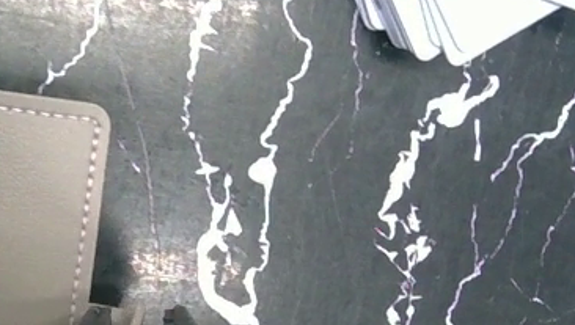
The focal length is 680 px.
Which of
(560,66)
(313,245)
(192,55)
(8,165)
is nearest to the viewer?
(8,165)

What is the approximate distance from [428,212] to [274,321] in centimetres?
5.3

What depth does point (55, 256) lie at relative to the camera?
141 millimetres

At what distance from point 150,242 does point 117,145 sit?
0.03 meters

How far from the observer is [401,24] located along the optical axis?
177mm

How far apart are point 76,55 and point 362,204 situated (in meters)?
0.09

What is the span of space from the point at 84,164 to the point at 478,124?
11.3 centimetres

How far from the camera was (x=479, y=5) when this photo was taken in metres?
0.18

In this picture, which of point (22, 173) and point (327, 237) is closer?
point (22, 173)

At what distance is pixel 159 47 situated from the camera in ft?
0.53

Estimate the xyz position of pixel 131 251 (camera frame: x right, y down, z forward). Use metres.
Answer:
(-0.039, 0.022, 0.165)

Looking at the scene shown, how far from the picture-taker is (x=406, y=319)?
0.666 ft

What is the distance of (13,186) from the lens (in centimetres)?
13.5

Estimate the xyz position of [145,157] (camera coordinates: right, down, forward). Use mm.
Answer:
(-35, -1, 164)

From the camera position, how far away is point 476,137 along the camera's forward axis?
204mm

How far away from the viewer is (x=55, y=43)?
15.1 centimetres

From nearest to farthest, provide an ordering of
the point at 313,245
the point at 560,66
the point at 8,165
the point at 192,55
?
the point at 8,165 → the point at 192,55 → the point at 313,245 → the point at 560,66

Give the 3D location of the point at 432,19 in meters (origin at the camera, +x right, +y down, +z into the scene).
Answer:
(0.033, -0.034, 0.178)

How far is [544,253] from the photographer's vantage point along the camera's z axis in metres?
0.22

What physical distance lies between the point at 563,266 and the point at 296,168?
0.314 feet

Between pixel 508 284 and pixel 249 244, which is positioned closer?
pixel 249 244

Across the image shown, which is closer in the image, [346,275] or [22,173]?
[22,173]
